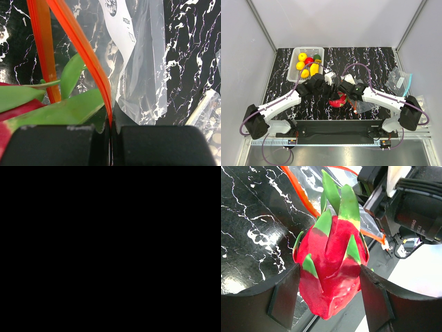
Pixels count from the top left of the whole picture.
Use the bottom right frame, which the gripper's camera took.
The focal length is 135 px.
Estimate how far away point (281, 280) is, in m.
0.094
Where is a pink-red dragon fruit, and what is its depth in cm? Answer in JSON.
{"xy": [331, 269], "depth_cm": 13.8}
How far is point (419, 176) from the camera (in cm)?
10.8
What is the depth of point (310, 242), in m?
0.146
